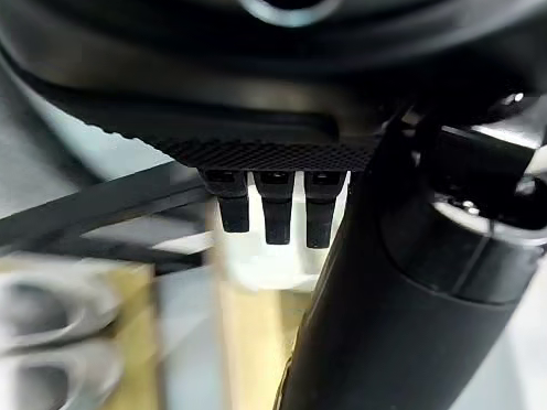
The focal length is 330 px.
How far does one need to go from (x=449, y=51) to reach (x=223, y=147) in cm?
4.9

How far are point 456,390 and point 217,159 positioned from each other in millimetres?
72

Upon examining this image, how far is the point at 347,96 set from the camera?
5.2 cm

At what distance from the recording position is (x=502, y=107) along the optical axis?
0.157ft

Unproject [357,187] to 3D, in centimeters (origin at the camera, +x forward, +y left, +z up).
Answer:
(6.2, -1.6, 0.3)

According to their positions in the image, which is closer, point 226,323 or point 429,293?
point 429,293

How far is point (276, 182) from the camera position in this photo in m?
0.132

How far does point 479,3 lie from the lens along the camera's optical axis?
0.132ft

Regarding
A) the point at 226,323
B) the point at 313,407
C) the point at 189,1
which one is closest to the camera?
the point at 189,1

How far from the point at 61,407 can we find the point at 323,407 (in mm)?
474

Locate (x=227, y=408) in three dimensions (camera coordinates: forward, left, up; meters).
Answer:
(0.204, 0.029, -0.128)

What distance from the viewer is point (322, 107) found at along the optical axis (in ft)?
0.179

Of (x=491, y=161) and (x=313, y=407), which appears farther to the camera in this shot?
(x=313, y=407)

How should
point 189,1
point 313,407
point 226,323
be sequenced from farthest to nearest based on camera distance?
point 226,323
point 313,407
point 189,1

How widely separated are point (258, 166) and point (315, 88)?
4.0 cm

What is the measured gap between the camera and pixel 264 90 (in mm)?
53

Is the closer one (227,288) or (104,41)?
(104,41)

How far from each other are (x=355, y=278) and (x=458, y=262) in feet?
0.058

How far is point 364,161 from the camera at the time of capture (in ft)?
0.256

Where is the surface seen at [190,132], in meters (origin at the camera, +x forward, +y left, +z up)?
(0.063, 0.015, 0.013)

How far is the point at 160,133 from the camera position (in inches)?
2.56

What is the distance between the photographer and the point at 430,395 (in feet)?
0.187

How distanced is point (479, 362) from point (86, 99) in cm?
8.1
